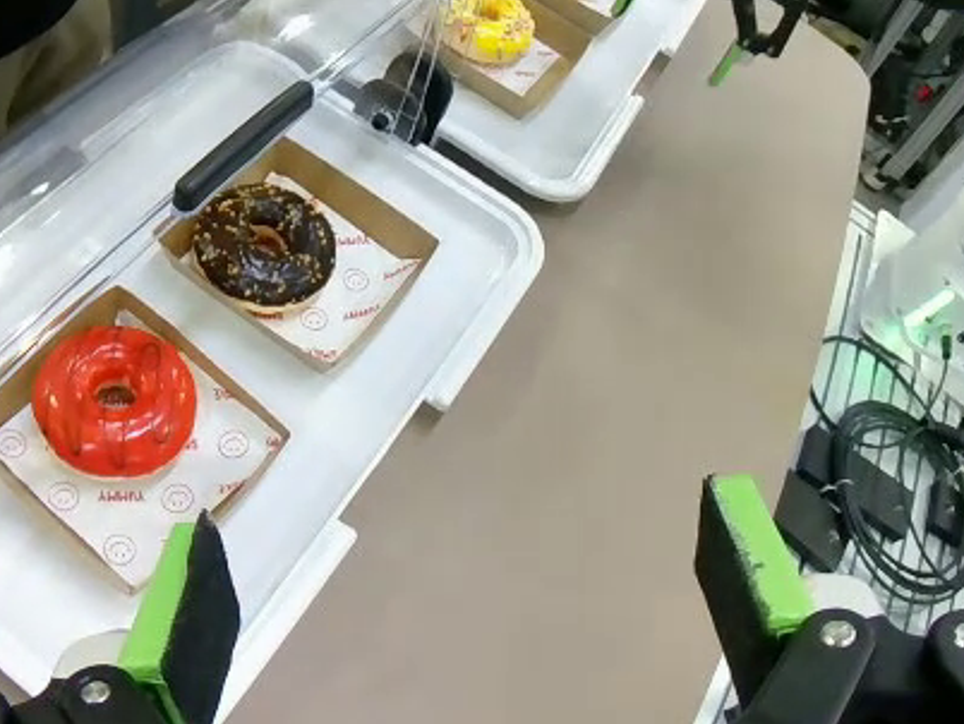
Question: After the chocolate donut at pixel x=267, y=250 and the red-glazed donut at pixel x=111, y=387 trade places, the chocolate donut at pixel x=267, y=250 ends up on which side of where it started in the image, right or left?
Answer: Left

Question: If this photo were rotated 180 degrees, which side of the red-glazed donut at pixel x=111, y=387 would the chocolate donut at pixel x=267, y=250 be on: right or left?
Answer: Left

